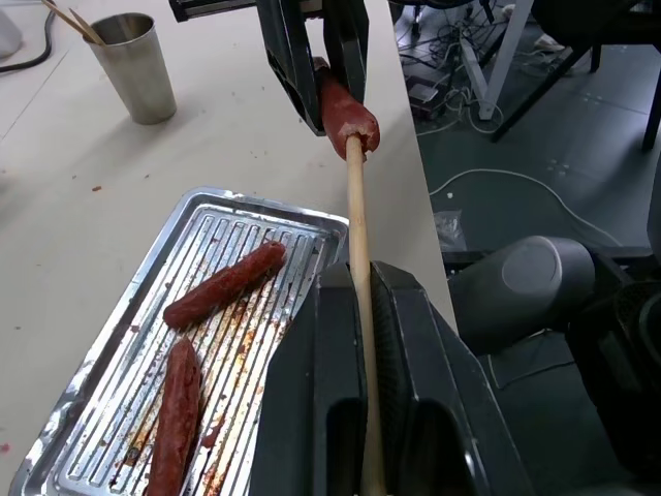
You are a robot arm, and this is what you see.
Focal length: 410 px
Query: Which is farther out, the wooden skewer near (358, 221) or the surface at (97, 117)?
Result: the surface at (97, 117)
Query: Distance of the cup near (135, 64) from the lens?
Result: 35.7cm
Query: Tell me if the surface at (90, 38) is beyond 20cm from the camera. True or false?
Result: true
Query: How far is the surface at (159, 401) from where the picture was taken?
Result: 23.1cm
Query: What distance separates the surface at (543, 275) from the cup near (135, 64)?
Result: 42.5cm
